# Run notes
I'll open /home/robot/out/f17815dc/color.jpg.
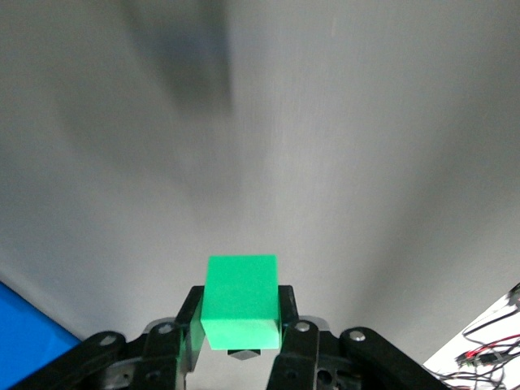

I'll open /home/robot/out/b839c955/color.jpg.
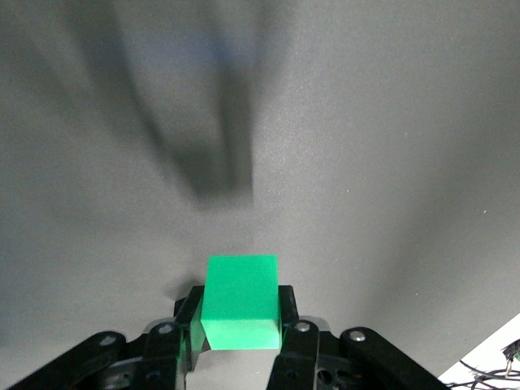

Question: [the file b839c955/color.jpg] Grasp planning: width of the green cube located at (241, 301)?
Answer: Approximately 3.4 centimetres.

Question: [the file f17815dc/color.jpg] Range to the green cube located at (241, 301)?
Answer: I'd say 14.1 centimetres.

